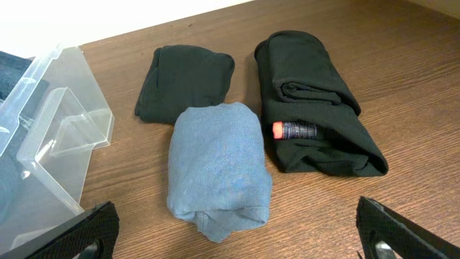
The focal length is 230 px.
For the quickest grab of the black cloth at pixel (x=307, y=96), should the gripper parked at the left or right edge of the picture be used? Answer: right
Is there more horizontal room between the black cloth at pixel (x=307, y=96) and the right edge of the photo than between it and the left edge? Answer: no
